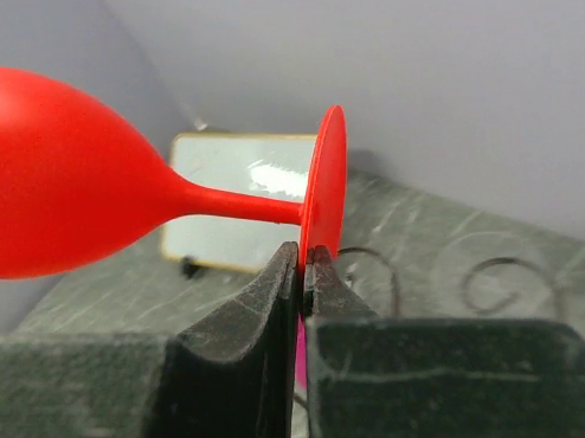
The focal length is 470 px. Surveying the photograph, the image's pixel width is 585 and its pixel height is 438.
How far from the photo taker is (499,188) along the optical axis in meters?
0.60

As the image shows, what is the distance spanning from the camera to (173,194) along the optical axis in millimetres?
163

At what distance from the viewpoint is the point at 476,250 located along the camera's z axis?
629 mm

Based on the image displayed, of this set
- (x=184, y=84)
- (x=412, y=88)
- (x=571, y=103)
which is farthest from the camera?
(x=184, y=84)

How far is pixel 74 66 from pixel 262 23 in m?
0.40

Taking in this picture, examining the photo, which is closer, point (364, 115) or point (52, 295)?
point (364, 115)

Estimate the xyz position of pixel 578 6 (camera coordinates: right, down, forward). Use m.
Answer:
(0.235, -0.175, 0.356)

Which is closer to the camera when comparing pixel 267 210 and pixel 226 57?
pixel 267 210

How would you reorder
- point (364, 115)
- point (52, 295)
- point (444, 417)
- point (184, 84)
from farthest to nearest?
point (184, 84)
point (52, 295)
point (364, 115)
point (444, 417)

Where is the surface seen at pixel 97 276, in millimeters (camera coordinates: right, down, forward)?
(-351, 103, 871)

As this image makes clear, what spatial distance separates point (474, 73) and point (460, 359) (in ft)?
1.68

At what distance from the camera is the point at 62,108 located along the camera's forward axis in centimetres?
15.3

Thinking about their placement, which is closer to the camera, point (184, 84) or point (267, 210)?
point (267, 210)

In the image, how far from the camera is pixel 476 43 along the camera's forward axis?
1.468ft

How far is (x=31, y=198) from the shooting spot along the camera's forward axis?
5.69 inches

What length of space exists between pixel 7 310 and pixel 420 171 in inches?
30.51

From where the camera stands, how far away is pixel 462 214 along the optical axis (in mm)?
671

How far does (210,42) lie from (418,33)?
1.285 ft

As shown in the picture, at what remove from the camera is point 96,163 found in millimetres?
150

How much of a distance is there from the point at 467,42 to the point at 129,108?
2.278 feet

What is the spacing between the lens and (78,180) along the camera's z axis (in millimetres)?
148

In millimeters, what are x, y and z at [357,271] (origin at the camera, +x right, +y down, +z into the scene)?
(95, 76, 681)

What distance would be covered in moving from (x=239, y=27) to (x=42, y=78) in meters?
0.56
